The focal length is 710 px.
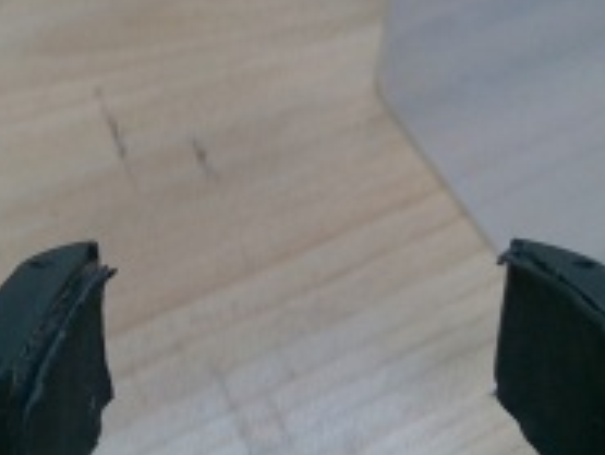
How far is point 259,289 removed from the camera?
183 mm

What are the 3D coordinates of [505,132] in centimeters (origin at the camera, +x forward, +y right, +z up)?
(17.5, 4.7, 2.2)

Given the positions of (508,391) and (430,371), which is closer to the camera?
(508,391)

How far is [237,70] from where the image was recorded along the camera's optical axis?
22.5cm

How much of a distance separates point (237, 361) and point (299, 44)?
0.111 meters

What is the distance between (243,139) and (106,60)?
56 mm

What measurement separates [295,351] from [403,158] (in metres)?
0.068

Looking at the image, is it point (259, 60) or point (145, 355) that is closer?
point (145, 355)

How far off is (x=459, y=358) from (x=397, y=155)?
63 millimetres

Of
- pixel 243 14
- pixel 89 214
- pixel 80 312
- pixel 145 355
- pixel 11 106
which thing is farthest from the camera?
pixel 243 14

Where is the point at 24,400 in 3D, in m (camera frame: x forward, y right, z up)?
(0.068, -0.028, -0.017)

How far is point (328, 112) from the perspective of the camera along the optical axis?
0.711ft

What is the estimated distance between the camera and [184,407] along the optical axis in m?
0.165

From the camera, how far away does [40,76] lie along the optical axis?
8.70 inches

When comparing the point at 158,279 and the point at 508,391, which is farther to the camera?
the point at 158,279

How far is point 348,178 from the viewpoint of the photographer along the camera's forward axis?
20.4 cm

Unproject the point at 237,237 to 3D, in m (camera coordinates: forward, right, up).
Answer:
(0.191, -0.018, -0.003)

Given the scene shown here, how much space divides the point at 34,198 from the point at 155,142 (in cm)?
3.9

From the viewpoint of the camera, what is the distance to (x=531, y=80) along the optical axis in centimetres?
16.2

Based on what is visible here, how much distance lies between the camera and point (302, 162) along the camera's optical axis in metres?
0.206

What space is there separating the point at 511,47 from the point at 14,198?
135 millimetres

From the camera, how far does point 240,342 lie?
175mm

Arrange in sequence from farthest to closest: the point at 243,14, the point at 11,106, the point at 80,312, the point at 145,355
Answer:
the point at 243,14
the point at 11,106
the point at 145,355
the point at 80,312
